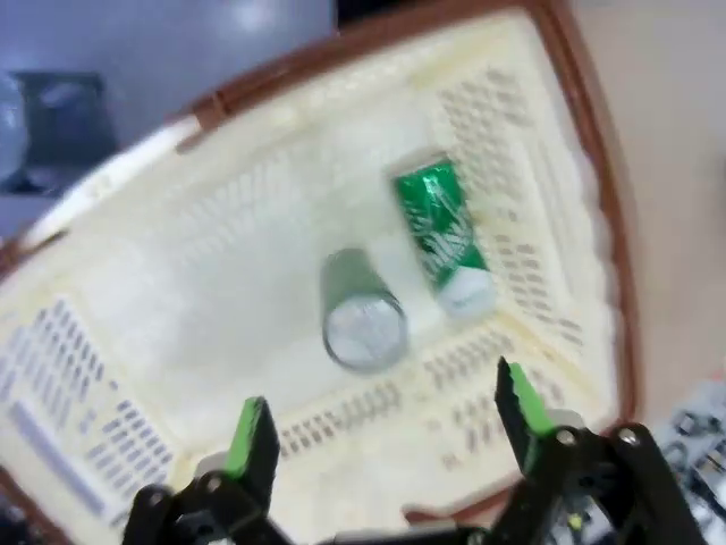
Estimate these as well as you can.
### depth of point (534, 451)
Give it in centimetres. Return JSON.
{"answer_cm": 10.1}

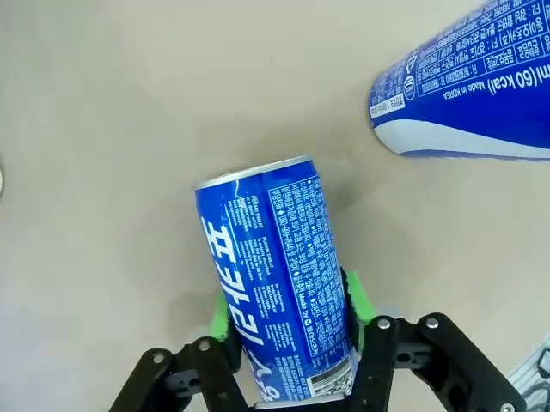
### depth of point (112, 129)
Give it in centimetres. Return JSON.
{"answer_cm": 14.8}

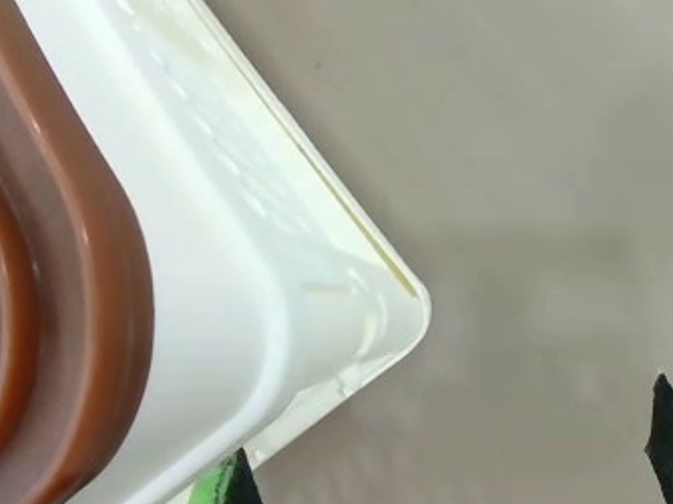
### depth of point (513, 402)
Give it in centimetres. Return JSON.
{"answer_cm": 23.7}

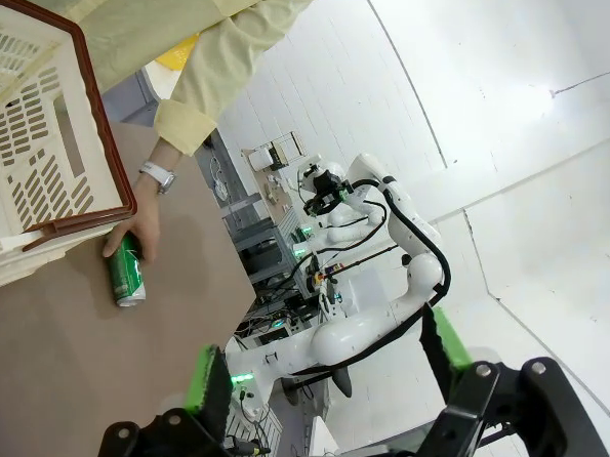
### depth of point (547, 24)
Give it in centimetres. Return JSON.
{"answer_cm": 347.9}

